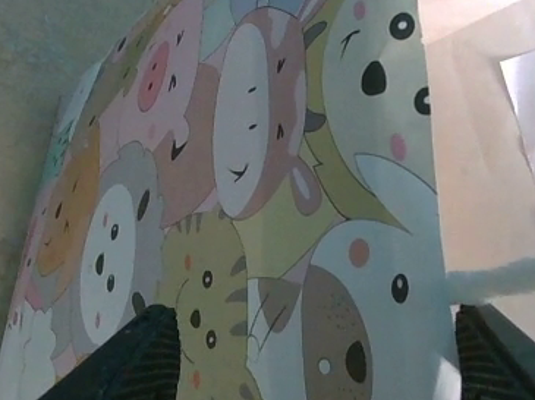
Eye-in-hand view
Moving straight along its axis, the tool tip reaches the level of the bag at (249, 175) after 4.8 centimeters.
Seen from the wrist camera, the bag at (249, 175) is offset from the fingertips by 1.6 centimeters to the left.
